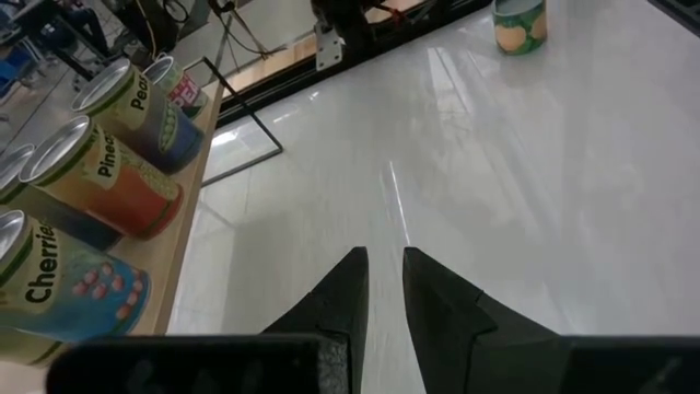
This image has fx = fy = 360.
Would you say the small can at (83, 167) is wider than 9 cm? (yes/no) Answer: No.
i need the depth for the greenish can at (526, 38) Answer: 44.5 cm.
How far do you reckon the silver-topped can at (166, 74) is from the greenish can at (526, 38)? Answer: 43.2 cm.
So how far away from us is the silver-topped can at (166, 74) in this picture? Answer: 38.2 cm.
